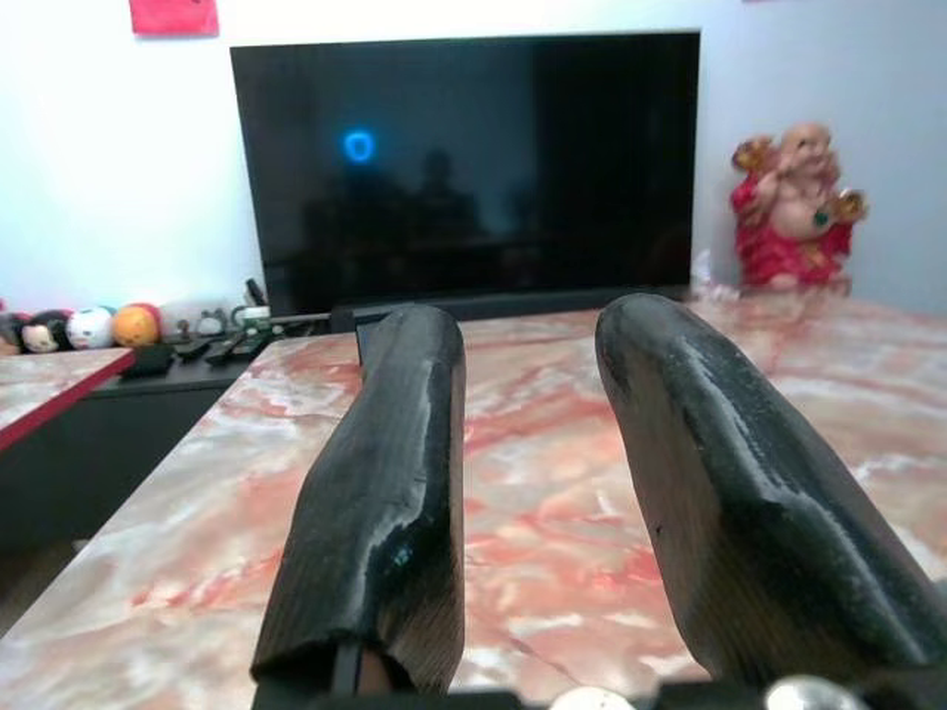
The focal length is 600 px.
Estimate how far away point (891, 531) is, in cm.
6.5
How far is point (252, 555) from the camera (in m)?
0.364
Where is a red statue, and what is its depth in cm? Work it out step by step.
Location: (799, 207)
Edges: (731, 204), (864, 210)
Apparent size = √((864 − 731)² + (210 − 204)²) = 133 px
Physical size ≈ 31.2 cm
Distance from the camera = focal length × physical size / apparent size = 600 × 31.2 / 133 = 140.8 cm
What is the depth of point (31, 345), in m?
1.447
